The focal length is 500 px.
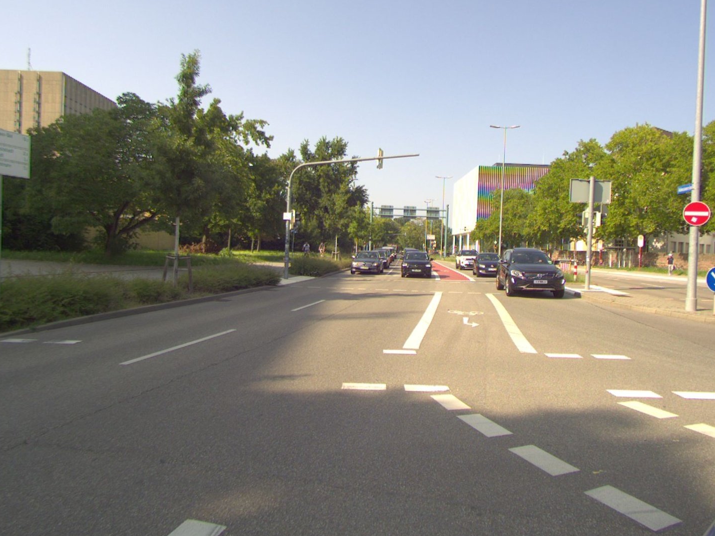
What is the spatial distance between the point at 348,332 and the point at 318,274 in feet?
57.3

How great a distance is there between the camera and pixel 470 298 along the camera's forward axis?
16113mm

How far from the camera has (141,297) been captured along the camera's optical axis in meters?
12.0

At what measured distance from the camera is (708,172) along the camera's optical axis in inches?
2231

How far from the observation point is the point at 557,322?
35.3 ft

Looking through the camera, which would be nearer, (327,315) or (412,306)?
(327,315)

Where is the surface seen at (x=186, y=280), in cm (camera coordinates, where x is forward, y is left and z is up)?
(1495, 517, -34)

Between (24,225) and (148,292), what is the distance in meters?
20.4

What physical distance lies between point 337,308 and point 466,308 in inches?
135

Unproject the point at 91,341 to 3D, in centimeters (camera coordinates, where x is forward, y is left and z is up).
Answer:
(777, 416, -110)

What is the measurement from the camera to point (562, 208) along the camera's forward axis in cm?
7123

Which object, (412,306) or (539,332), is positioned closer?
(539,332)

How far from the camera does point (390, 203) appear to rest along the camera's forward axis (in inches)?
2769

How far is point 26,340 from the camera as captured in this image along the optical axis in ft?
25.4

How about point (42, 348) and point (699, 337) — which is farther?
point (699, 337)

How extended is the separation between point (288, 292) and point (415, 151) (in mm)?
9220

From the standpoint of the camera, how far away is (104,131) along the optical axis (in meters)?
21.9

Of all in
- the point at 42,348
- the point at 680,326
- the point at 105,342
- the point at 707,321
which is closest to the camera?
the point at 42,348

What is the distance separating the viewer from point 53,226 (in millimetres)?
19926

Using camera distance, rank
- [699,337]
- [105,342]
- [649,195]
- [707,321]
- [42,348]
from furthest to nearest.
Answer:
1. [649,195]
2. [707,321]
3. [699,337]
4. [105,342]
5. [42,348]

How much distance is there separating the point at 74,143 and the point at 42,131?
3694 millimetres

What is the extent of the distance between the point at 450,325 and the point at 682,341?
3.94 m

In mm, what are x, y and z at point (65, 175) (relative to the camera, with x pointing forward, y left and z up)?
(20212, 12005, 3641)
